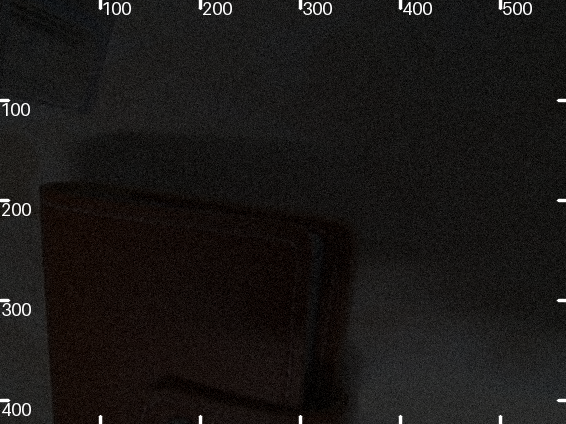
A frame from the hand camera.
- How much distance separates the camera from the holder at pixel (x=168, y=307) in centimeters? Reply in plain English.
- 12.0 cm from the camera.
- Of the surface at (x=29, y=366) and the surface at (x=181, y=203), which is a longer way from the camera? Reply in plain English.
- My answer is the surface at (x=29, y=366).
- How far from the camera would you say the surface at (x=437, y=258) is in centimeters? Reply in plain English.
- Estimated at 11.9 cm.
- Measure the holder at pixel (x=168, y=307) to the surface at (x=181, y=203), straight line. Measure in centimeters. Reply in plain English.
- Straight line: 2.9 cm.
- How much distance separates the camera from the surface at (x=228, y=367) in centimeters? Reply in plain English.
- Close to 11.7 cm.
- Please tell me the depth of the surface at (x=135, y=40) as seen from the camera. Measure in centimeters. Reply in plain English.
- That's 13.3 cm.
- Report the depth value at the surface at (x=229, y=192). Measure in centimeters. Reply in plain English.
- It's 13.2 cm away.
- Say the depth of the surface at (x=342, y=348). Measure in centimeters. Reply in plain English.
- 12.7 cm from the camera.
